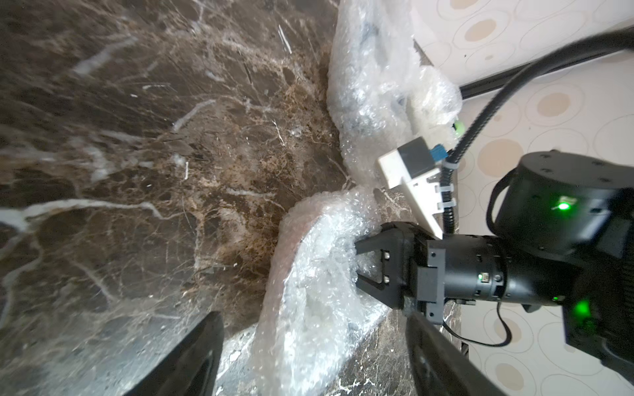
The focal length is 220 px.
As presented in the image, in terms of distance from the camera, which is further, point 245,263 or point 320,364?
point 245,263

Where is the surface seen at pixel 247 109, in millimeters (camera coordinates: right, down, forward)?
(-60, -75, 201)

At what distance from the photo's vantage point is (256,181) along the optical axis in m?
0.20

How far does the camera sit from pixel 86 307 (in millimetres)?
126

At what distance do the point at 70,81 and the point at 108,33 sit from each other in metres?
0.04

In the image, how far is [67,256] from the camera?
12.2 centimetres

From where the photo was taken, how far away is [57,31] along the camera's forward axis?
12.3 cm

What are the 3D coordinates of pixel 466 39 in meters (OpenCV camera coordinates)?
(0.367, -0.356, 0.532)

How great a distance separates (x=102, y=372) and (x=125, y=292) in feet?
0.14

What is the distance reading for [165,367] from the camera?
0.07 m

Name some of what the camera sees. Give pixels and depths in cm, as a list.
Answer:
- bubble wrap [319, 274]: 17.0 cm

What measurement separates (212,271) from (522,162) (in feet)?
0.84

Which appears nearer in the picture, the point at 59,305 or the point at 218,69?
the point at 59,305

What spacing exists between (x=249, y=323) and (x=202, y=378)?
121 millimetres

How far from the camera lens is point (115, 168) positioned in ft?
0.45

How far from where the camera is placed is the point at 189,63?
0.554ft

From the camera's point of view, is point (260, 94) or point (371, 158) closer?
point (260, 94)

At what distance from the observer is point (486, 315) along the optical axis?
639mm
